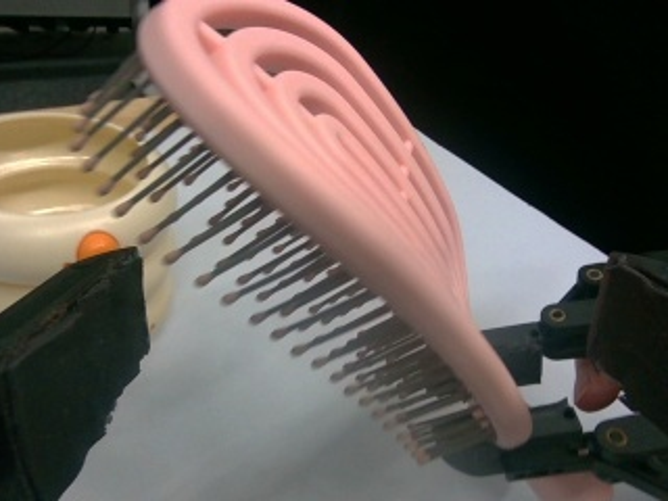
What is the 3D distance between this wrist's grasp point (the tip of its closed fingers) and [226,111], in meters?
0.072

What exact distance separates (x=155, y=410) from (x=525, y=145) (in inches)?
36.75

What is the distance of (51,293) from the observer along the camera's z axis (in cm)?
8.1

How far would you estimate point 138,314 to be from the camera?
0.327ft

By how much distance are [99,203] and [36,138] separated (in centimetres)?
4.3

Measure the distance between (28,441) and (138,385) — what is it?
0.588 feet

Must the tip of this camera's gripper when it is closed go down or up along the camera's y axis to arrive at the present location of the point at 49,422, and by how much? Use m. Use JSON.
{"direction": "down", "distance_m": 0.020}

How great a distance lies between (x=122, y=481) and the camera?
0.650ft

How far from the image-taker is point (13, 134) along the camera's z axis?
0.209m

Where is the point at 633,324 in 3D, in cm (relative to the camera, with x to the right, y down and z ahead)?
(6.1, 1.5, 9.3)

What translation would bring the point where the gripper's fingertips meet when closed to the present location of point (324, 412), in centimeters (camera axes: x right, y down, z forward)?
(-1.3, 8.1, 13.5)

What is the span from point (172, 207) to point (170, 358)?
3.45 inches

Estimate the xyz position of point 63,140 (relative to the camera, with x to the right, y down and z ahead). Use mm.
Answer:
(-136, -55, 224)

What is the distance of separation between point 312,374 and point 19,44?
205.2cm

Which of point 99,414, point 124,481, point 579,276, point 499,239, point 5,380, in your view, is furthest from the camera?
point 499,239

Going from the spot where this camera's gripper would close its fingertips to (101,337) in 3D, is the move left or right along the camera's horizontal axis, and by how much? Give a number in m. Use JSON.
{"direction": "left", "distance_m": 0.052}

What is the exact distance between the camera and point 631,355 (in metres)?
0.094

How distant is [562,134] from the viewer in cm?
90.8

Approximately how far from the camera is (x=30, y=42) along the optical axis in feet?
5.678

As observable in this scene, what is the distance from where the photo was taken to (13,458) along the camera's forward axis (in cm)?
6.5

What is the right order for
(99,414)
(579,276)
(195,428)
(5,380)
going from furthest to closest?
(195,428) → (579,276) → (99,414) → (5,380)

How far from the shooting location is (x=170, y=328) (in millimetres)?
262

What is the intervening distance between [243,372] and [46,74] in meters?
1.810

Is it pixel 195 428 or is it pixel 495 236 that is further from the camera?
pixel 495 236

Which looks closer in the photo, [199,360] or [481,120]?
[199,360]

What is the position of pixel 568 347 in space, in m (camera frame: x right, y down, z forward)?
(0.076, 0.032, 0.148)

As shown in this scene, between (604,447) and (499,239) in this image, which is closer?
(604,447)
